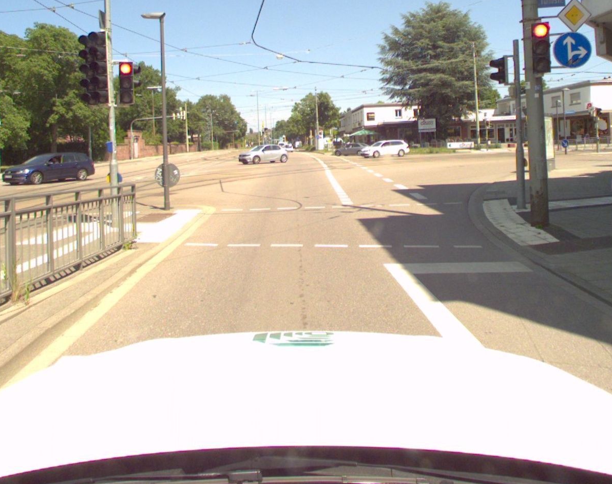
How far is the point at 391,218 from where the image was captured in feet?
32.9

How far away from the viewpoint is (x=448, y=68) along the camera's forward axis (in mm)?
56985

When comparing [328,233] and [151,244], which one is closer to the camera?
[151,244]

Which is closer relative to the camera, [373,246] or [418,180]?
[373,246]

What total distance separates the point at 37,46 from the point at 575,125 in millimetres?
61660

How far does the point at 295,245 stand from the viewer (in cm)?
761

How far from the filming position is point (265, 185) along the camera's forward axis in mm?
18015

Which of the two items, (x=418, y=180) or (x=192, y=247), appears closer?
(x=192, y=247)

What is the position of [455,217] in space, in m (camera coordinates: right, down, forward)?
(2.93, -0.52, 10.07)

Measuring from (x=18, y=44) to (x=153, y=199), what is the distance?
4586 centimetres

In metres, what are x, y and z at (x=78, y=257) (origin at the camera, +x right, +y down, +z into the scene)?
(-2.71, 0.18, 5.97)

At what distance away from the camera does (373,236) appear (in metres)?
8.34

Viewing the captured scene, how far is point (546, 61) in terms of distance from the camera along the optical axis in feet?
25.4

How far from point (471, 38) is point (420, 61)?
25.6 feet

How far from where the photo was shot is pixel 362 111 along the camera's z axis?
7569 centimetres

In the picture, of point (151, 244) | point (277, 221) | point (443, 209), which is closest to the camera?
point (151, 244)

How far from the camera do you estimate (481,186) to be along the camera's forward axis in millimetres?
15598

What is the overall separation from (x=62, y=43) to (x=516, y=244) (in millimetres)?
49397

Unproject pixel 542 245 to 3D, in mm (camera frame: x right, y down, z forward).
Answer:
(3333, 15, 7342)

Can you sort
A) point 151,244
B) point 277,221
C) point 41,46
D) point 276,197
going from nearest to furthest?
1. point 151,244
2. point 277,221
3. point 276,197
4. point 41,46

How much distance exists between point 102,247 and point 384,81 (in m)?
61.5

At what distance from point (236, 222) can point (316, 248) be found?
111 inches

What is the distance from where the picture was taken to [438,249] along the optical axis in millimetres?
7300
